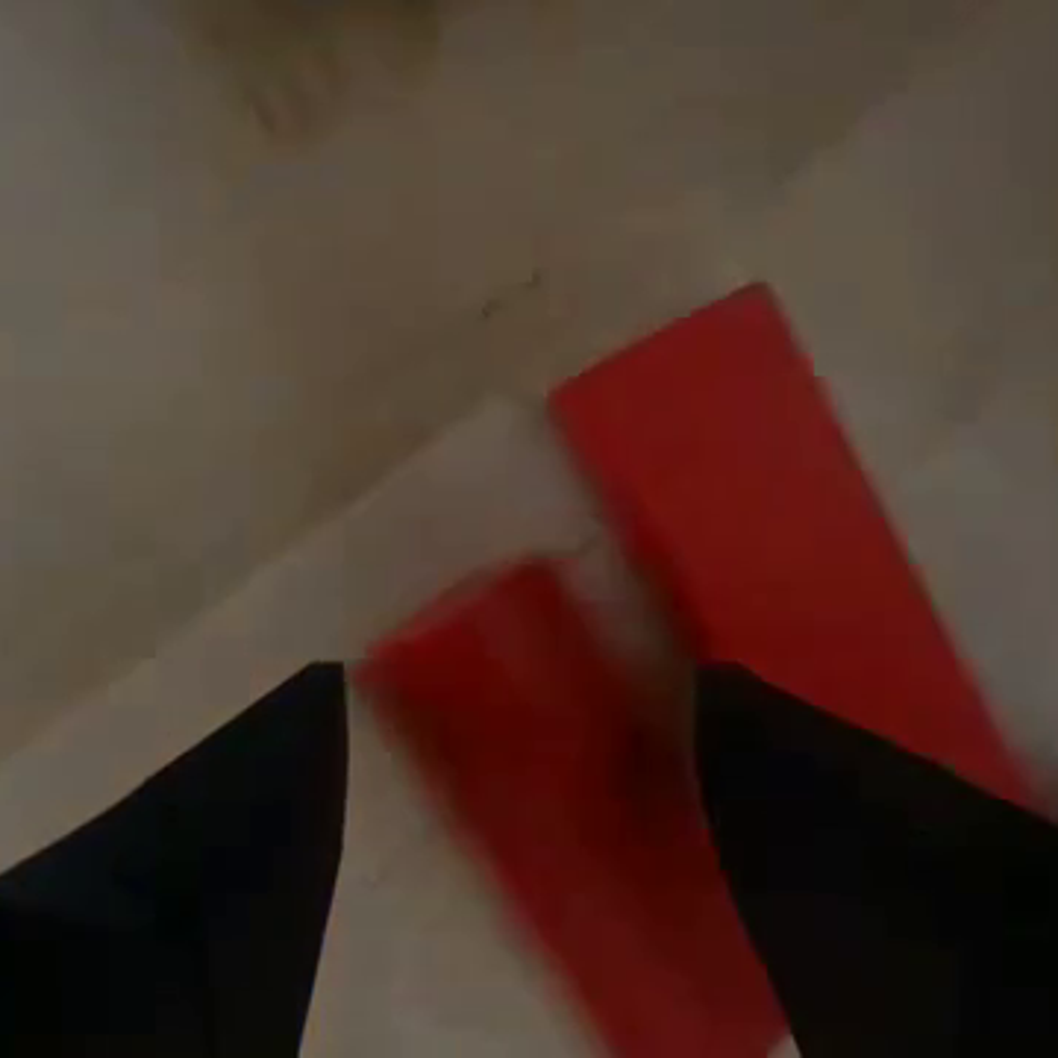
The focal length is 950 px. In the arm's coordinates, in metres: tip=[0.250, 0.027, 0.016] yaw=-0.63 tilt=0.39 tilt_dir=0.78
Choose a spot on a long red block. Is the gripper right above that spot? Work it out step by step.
Long red block: pixel (695, 421)
Going straight down, the gripper lands at: (523, 695)
Error right in the image ≈ 0.020 m
Error up in the image ≈ 0.033 m
Image right, in the arm's axes = (cos(yaw), sin(yaw)) = (cos(-0.63), sin(-0.63)) = (0.808, -0.589)
Image up, in the arm's axes = (-sin(yaw), cos(yaw)) = (0.589, 0.808)
Move = error right · image right + error up · image up = 0.020 · (0.808, -0.589) + 0.033 · (0.589, 0.808) = (0.036, 0.015) m
New position = tip + move = (0.250, 0.027) + (0.036, 0.015) = (0.286, 0.042) m
Length of the move = √(0.036² + 0.015²) = 0.039 m
Lined up (within 0.02 m)? 0.039 ≥ 0.02, so no
